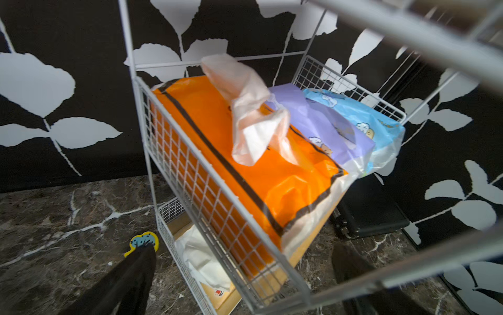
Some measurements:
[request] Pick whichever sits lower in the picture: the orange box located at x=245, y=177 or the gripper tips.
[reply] The gripper tips
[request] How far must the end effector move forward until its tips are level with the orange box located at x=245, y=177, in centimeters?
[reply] About 3 centimeters
